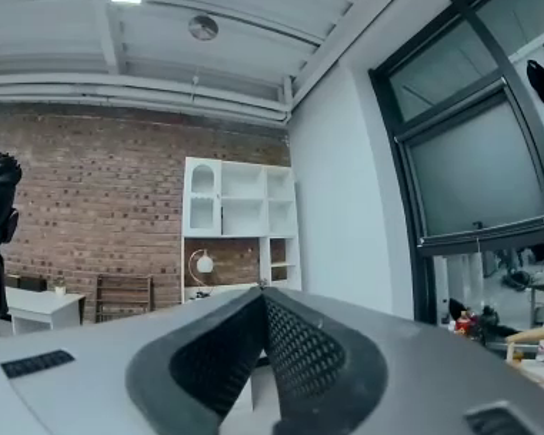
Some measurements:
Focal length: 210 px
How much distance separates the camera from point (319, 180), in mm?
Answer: 1969
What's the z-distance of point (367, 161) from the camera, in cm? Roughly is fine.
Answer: 143
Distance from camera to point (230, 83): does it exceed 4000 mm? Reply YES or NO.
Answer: NO
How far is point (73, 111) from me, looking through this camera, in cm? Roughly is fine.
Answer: 157
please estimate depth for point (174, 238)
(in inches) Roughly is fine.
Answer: 74
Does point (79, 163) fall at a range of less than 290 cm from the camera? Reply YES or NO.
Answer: YES
